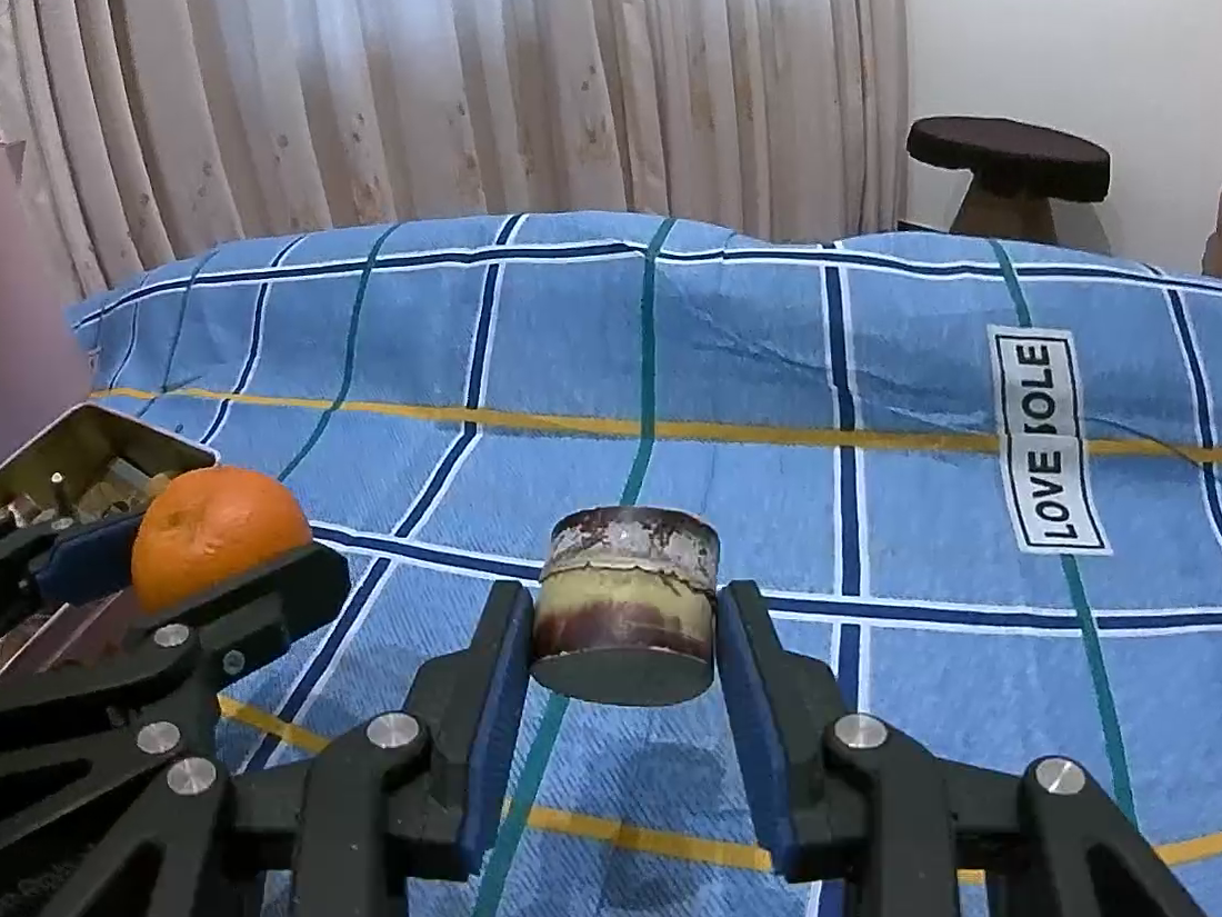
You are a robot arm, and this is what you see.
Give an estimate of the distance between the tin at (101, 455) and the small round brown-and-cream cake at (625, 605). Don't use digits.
Thirty-one centimetres.
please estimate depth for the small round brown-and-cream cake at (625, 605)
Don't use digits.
Eleven centimetres.
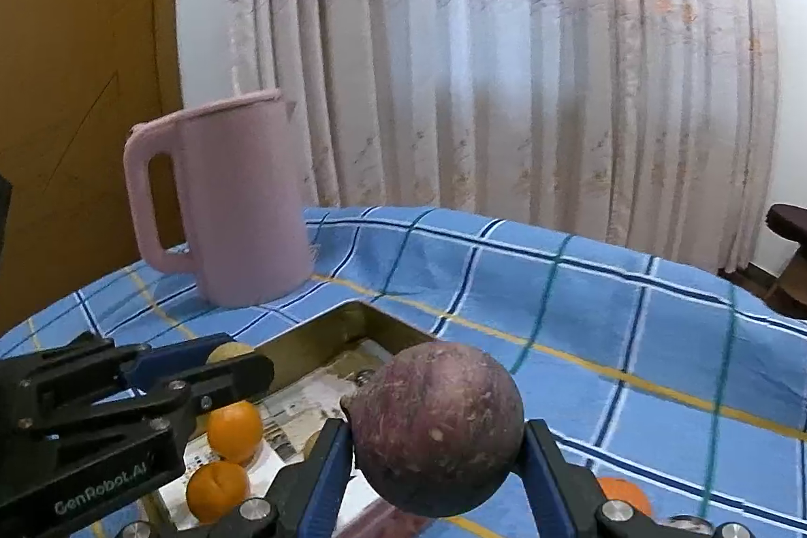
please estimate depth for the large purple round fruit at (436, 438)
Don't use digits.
Ten centimetres.
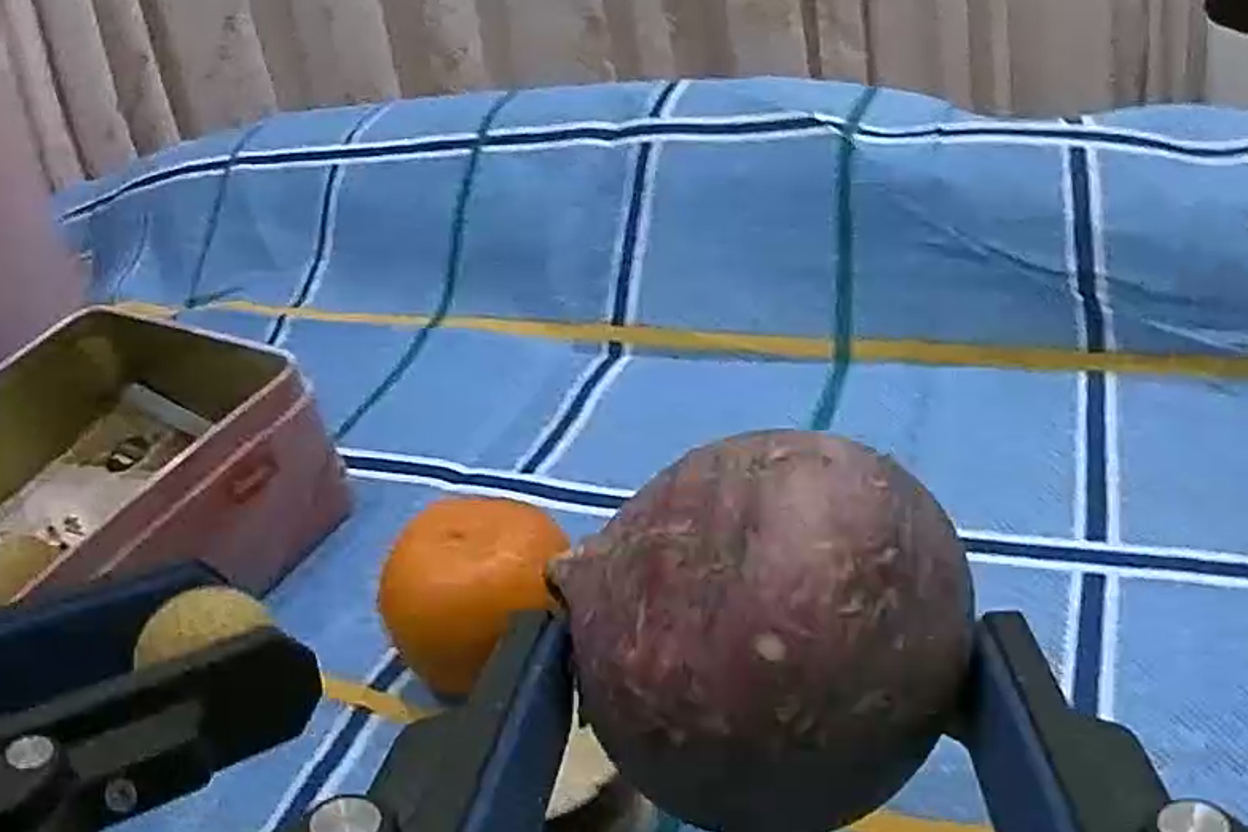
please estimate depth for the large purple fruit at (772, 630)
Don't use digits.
Ten centimetres.
